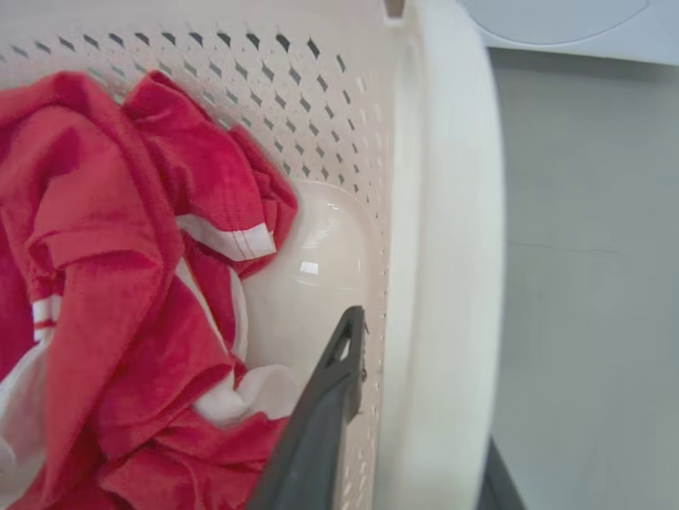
Along the camera's viewing axis, the surface at (31, 244) is 5.3 inches out.
Given the surface at (583, 107) and the surface at (142, 173), the farther one from the lens is the surface at (583, 107).
The vector from the surface at (606, 208) to the surface at (31, 244) has a length of 10.2 inches.
The surface at (368, 287) lies at roughly 6.9 inches from the camera.
The camera is separated from the surface at (47, 135) by 5.5 inches.
The image puts the surface at (606, 208) at a depth of 6.6 inches.
The surface at (334, 268) is at a depth of 7.1 inches.
